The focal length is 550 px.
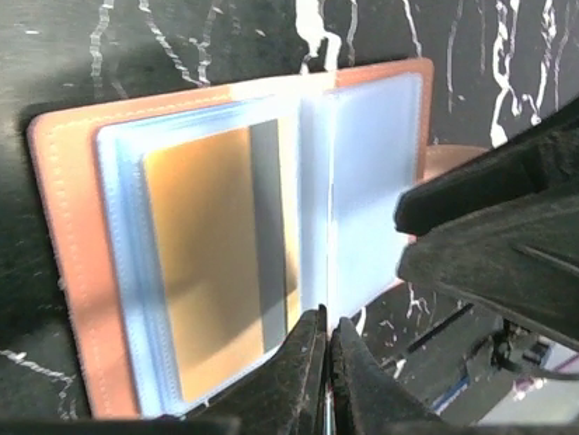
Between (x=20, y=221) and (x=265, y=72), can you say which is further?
(x=265, y=72)

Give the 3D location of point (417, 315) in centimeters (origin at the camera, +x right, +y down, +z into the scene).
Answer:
(7.1, 5.4, 29.9)

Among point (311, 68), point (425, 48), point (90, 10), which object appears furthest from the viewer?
point (425, 48)

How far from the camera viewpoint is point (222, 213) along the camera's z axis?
169 millimetres

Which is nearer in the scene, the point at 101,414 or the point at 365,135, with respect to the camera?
the point at 101,414

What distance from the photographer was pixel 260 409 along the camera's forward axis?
82 mm

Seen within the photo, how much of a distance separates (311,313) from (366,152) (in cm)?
8.6

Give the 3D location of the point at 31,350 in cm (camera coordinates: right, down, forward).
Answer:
(-7.0, 3.6, 15.2)

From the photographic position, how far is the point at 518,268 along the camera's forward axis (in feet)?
0.53

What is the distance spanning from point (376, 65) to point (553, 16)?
0.16 meters

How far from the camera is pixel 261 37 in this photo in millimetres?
174

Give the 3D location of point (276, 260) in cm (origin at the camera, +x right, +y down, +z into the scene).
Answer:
(-0.4, 1.5, 19.2)

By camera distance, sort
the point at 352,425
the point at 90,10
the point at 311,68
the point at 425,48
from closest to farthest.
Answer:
the point at 352,425 → the point at 90,10 → the point at 311,68 → the point at 425,48

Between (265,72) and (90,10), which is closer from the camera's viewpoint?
(90,10)

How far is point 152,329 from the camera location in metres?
0.17

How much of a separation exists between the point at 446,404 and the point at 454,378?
0.02 meters

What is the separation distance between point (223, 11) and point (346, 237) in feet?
0.31

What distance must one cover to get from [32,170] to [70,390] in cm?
6.7

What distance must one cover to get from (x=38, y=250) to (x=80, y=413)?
0.06 meters

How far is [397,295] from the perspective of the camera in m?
0.28

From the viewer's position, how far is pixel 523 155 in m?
0.18

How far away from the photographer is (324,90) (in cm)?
18.8

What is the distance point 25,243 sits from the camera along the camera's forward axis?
0.14 m
